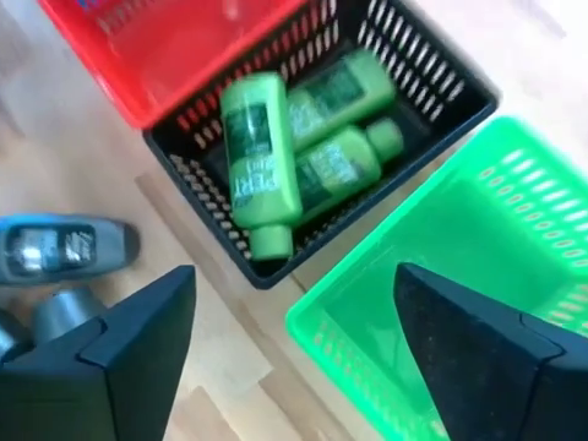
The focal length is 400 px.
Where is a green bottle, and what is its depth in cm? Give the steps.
Pixel: (259, 135)
Edges: (249, 76), (273, 258)
Apparent size = sqrt((273 - 249)^2 + (258 - 76)^2) = 184 px
Real size: about 9.8 cm
Depth = focal length * real size / apparent size = 400 * 9.8 / 184 = 21.3 cm
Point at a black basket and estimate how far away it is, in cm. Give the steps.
Pixel: (446, 102)
Edges: (199, 216), (432, 32)
Apparent size = sqrt((432 - 199)^2 + (216 - 32)^2) = 297 px
Real size: about 15.4 cm
Depth = focal length * real size / apparent size = 400 * 15.4 / 297 = 20.7 cm
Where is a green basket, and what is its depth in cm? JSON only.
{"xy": [506, 224], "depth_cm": 23.7}
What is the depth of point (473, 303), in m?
0.079
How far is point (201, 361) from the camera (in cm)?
25.3
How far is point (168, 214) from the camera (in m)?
0.267
